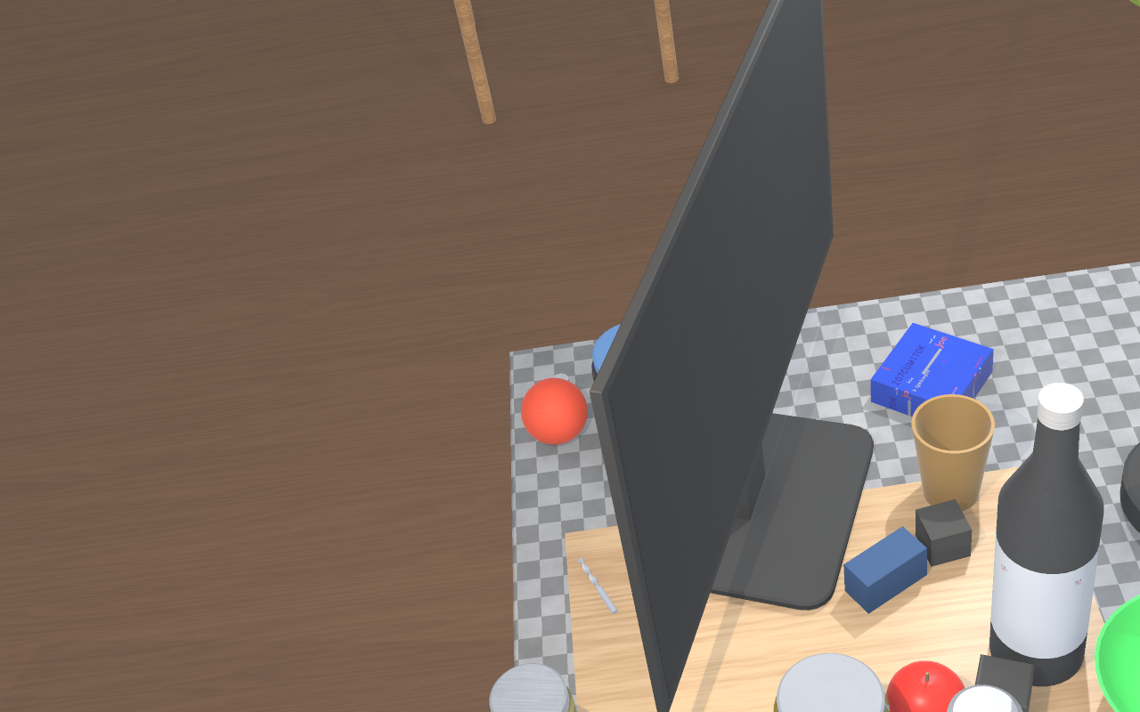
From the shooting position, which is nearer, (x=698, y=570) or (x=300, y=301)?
(x=698, y=570)

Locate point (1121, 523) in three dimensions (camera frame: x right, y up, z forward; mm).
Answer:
(489, -149, 1328)

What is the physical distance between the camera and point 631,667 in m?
1.300

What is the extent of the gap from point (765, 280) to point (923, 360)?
0.269 meters

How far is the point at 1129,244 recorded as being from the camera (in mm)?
2489

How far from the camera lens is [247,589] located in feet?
7.392

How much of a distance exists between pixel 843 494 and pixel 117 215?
80.22 inches

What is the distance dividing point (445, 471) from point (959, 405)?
116.4 cm

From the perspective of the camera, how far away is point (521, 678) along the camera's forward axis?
3.714ft

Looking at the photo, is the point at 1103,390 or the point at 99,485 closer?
the point at 1103,390

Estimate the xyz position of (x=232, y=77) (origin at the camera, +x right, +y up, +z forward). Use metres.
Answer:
(-0.747, 0.617, 3.321)

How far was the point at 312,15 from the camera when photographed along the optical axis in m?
3.465

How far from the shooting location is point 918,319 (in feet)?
5.089

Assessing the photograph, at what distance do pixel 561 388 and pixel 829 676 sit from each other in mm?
448

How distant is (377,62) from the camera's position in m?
3.272

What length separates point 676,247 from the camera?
1017 millimetres

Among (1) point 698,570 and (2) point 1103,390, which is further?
(2) point 1103,390
